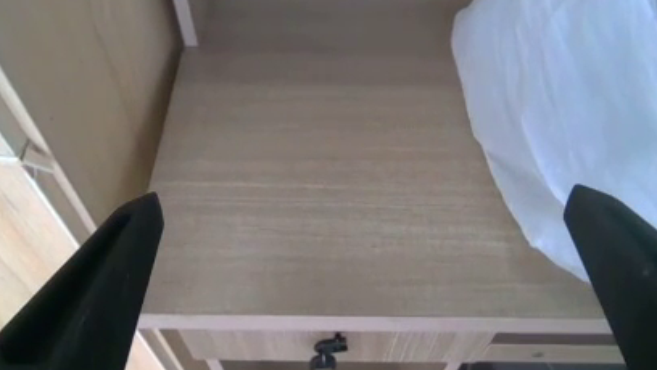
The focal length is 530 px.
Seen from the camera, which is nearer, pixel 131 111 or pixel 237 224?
pixel 237 224

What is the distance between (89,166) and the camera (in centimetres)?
44.1

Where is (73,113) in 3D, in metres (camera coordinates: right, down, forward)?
(-0.197, -0.055, 0.411)

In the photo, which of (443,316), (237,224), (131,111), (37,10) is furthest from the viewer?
(131,111)

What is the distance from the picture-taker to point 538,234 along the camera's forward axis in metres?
0.428

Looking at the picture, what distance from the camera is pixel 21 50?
34.4 cm

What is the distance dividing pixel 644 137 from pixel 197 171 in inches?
14.16

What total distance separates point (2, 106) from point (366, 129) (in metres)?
0.316

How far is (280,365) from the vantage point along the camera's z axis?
97.1 centimetres

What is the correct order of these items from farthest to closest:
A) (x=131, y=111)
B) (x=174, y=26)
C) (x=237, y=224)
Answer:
(x=174, y=26) > (x=131, y=111) > (x=237, y=224)

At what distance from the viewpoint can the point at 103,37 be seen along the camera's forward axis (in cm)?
45.2

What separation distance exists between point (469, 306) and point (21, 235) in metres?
0.375

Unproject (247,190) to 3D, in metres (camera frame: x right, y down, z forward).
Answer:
(-0.074, 0.006, 0.484)

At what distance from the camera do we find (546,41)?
0.428m

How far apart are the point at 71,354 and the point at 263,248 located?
36.5 centimetres

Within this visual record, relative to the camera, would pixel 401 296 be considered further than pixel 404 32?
No

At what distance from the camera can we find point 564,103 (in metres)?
0.415

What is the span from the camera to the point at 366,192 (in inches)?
19.17

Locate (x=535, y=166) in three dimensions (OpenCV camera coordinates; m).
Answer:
(0.167, -0.014, 0.440)

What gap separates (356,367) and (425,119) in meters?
0.589

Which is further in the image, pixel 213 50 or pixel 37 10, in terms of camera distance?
pixel 213 50

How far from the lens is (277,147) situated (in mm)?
519

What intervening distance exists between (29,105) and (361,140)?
11.38 inches
